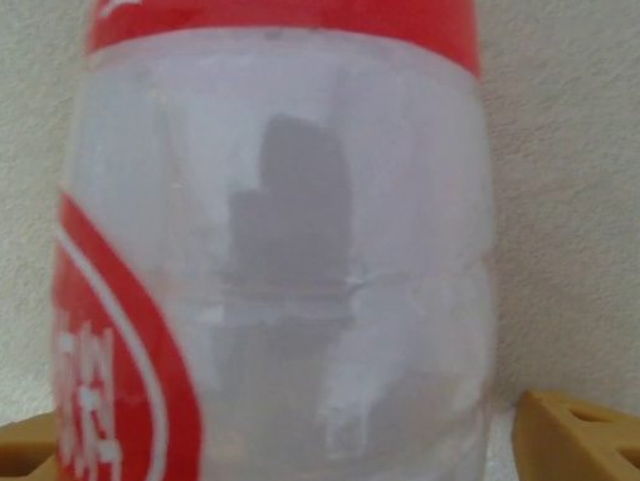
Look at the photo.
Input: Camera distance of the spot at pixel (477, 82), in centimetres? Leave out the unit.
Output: 8
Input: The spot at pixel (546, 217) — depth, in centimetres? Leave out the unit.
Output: 8
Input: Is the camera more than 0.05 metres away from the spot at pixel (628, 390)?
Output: yes
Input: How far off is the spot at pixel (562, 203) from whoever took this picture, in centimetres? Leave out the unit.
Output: 8
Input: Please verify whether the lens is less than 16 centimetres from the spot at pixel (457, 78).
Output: yes
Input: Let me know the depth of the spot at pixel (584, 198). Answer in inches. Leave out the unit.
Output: 3
